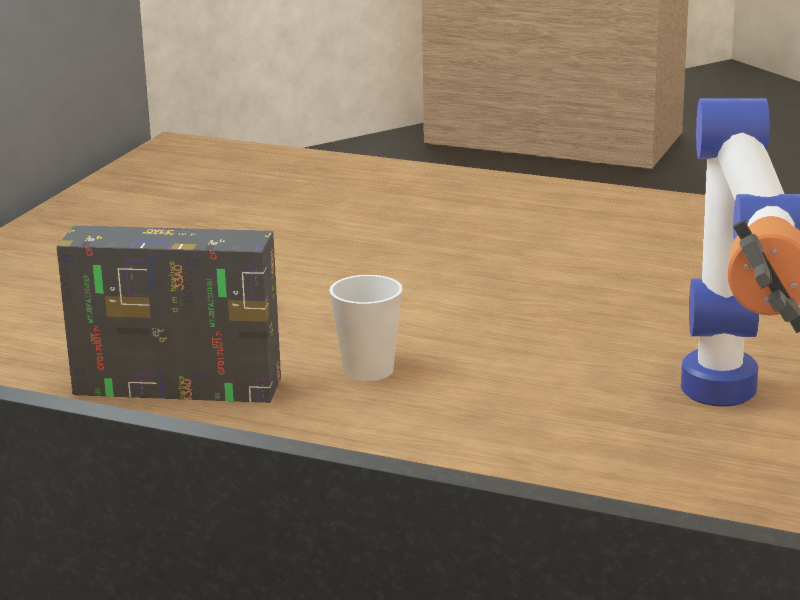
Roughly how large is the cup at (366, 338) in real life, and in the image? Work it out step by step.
Real span ≈ 11.5 cm
Endpoints: (366, 275), (366, 380)
Span in pixels = 380 − 275 = 105 px
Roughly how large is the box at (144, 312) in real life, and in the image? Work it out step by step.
Real span ≈ 22.2 cm
Endpoints: (63, 311), (277, 316)
Span in pixels = √((277 − 63)² + (316 − 311)²) = 214 px
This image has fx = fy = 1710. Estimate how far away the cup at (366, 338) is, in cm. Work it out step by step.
Distance = focal length × real span / span in pixels = 1710 × 11.5 / 105 = 187.3 cm
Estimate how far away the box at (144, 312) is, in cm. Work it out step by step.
Distance = focal length × real span / span in pixels = 1710 × 22.2 / 214 = 177.4 cm
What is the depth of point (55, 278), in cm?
212.0
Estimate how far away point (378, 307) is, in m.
1.797
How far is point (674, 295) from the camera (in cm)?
203.4
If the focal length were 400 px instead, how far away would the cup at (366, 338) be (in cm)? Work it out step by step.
Distance = focal length × real span / span in pixels = 400 × 11.5 / 105 = 43.8 cm
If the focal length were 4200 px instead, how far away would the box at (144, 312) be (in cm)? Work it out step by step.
Distance = focal length × real span / span in pixels = 4200 × 22.2 / 214 = 435.7 cm
